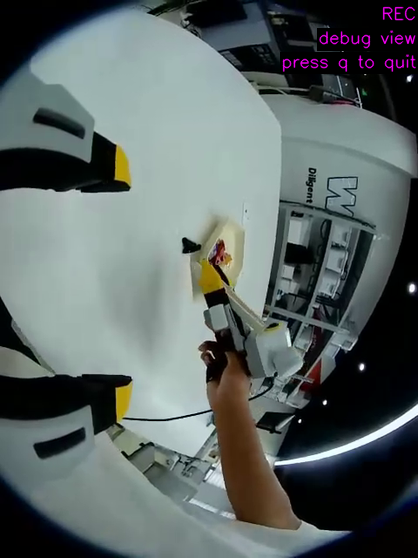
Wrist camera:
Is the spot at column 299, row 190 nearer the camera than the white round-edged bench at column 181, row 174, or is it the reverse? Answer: white round-edged bench at column 181, row 174
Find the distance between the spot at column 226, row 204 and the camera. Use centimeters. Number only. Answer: 42.5
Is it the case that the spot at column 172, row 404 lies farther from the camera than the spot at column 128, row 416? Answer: Yes
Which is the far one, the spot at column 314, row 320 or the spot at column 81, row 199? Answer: spot at column 314, row 320
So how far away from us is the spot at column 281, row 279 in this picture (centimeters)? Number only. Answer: 255.5
